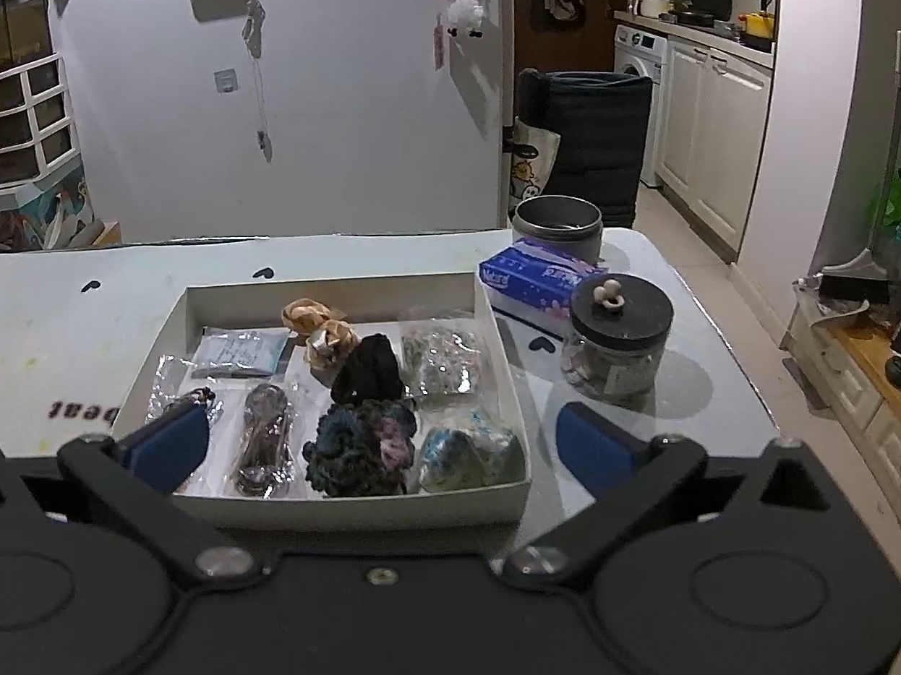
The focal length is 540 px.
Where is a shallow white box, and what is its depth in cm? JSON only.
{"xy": [365, 298], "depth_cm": 57.3}
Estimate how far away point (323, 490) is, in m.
0.366
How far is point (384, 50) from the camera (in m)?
1.185
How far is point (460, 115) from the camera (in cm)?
126.3
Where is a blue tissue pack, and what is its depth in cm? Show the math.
Location: (529, 279)
Edges: (519, 318), (550, 247)
Size in pixels = √((550 − 519)² + (318 − 247)²) = 77 px
Real size ≈ 8.4 cm
Distance = focal length × real size / size in pixels = 540 × 8.4 / 77 = 58.9 cm
